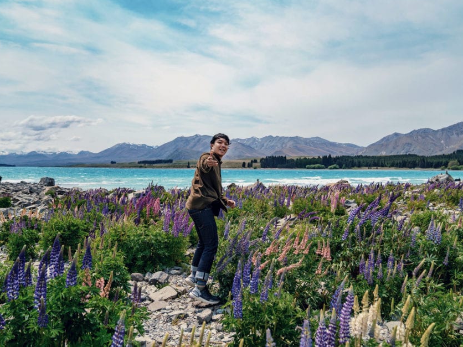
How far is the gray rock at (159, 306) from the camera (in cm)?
519.1
